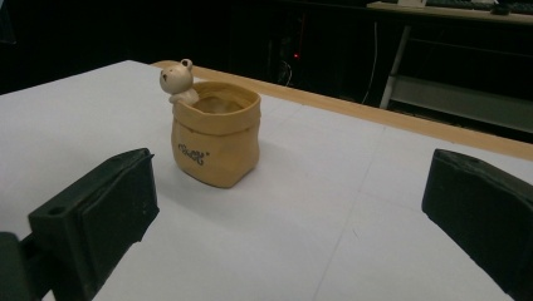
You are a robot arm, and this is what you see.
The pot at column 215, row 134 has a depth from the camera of 217mm.
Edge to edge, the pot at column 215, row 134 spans 75mm.
